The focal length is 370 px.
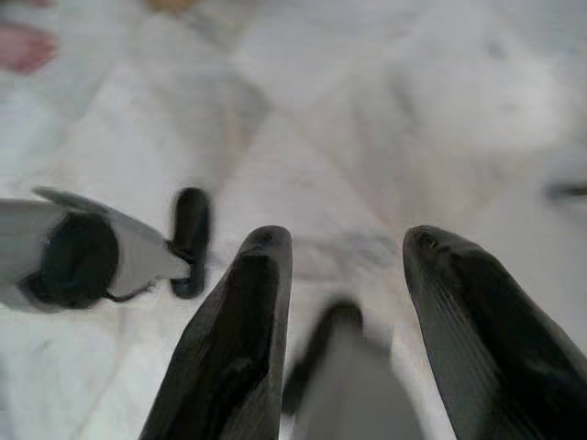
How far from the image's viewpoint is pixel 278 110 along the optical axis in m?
0.674

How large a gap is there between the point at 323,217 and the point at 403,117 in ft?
0.732

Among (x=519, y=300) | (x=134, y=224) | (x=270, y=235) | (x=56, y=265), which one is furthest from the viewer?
(x=134, y=224)

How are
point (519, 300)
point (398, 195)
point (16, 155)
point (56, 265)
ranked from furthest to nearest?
point (16, 155), point (398, 195), point (56, 265), point (519, 300)

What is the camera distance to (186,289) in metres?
0.663

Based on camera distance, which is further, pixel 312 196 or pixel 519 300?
pixel 312 196

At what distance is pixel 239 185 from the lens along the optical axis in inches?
26.46

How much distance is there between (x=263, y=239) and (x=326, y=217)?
0.568 metres

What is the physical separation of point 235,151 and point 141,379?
1.505 feet

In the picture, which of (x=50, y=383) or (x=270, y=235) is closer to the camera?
(x=270, y=235)

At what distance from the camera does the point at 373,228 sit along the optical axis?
0.639 metres

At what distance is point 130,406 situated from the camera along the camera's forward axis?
0.692m

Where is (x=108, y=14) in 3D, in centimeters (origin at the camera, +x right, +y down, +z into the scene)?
(-41.1, -45.0, 81.9)

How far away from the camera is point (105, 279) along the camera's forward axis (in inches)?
13.50

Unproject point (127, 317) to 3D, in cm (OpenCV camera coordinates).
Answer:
(-31.0, 19.1, 69.2)

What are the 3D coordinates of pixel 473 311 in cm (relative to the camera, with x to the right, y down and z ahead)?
(3.1, 1.6, 6.3)

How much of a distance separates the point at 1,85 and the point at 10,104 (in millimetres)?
54

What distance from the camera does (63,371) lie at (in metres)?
0.715

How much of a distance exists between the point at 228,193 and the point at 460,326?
24.77 inches

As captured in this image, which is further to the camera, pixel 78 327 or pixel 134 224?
pixel 78 327

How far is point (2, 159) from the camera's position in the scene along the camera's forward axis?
824 millimetres

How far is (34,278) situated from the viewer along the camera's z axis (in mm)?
293

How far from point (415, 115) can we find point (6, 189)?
86.7cm
